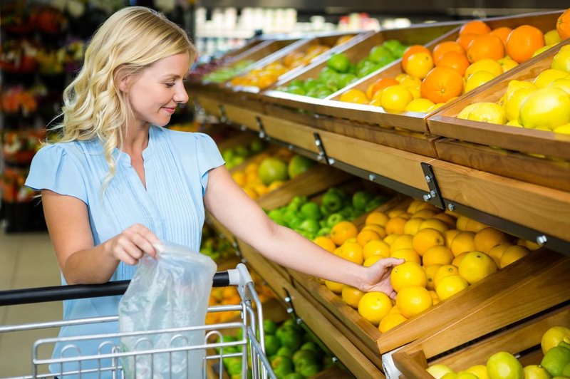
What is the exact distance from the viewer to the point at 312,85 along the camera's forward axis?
9.95ft

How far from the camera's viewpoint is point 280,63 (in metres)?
4.18

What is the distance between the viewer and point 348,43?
3381 mm

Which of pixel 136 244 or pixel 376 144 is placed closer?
pixel 136 244

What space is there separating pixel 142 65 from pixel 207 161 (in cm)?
35

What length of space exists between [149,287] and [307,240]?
27.0 inches

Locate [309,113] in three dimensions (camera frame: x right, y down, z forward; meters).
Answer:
(0.09, -0.29, 2.57)

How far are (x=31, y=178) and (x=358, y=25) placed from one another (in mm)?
8916

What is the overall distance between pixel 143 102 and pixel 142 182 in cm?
23

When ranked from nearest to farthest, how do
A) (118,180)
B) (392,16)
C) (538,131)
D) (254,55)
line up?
(538,131)
(118,180)
(254,55)
(392,16)

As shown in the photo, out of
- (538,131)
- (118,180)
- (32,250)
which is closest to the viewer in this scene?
(538,131)

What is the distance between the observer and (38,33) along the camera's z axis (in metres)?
6.64

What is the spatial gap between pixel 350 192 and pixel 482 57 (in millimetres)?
1253

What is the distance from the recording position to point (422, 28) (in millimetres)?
2955

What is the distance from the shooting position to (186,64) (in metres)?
1.77

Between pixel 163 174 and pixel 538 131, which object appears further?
pixel 163 174

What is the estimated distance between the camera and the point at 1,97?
659cm

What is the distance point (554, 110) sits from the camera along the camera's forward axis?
1313mm

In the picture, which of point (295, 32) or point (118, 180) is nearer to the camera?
point (118, 180)

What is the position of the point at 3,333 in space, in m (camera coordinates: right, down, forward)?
(-1.73, 0.89, 4.12)

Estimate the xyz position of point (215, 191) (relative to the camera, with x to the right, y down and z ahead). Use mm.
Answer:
(-200, 7, 1932)

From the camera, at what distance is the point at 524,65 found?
1.71 meters

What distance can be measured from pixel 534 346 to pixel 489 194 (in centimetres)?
51
